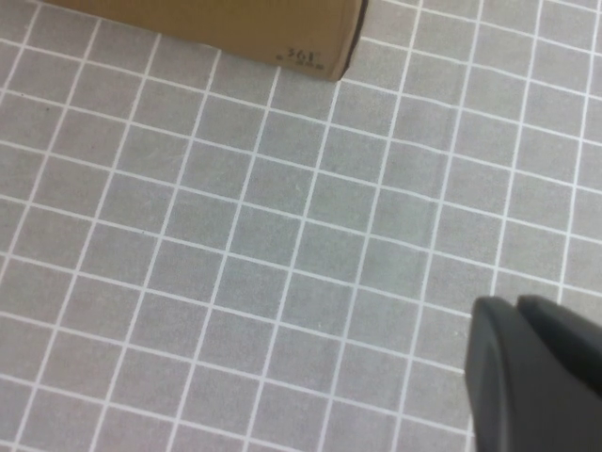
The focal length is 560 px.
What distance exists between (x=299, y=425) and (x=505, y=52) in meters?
0.331

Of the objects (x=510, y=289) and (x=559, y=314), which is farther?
(x=510, y=289)

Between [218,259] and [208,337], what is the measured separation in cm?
5.5

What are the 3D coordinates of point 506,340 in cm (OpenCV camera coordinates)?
(3.6, 1.8, 9.5)

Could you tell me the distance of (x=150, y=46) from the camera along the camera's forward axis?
443mm

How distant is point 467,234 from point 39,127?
0.326m

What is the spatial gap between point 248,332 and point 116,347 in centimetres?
9.0

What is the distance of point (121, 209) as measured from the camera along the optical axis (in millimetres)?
410

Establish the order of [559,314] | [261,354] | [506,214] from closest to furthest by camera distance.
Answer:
1. [559,314]
2. [261,354]
3. [506,214]

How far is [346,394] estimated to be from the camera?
15.22 inches

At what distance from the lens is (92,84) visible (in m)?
0.432

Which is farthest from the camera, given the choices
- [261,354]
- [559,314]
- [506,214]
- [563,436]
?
[506,214]

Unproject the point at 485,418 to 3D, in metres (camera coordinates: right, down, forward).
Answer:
(0.036, 0.035, 0.108)

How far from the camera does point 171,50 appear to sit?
1.455 ft

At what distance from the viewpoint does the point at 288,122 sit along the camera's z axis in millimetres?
434

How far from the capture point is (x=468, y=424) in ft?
1.268

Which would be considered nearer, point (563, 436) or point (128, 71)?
point (563, 436)

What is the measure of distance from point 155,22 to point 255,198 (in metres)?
0.154

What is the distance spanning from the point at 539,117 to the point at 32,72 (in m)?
0.392

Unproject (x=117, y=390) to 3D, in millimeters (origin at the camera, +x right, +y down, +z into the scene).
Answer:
(-117, 105, 379)

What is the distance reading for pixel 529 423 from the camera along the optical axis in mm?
71

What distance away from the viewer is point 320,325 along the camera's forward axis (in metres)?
0.397

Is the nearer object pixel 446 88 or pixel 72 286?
pixel 72 286
